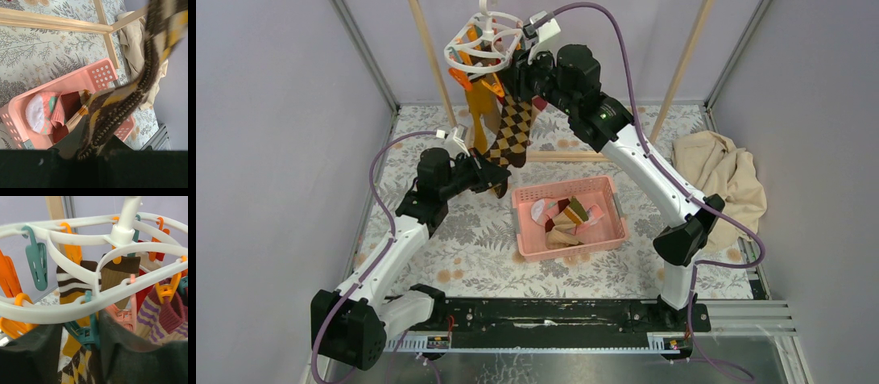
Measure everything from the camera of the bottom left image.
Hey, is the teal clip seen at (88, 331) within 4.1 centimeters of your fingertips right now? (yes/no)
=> Yes
